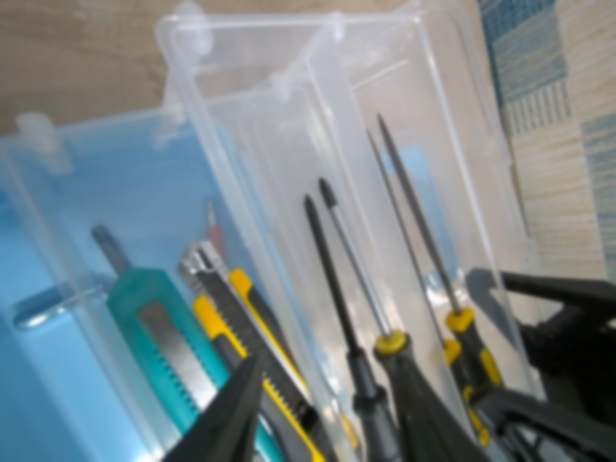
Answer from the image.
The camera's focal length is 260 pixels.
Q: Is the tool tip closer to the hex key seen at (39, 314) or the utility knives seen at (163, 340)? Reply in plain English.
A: Should be the utility knives.
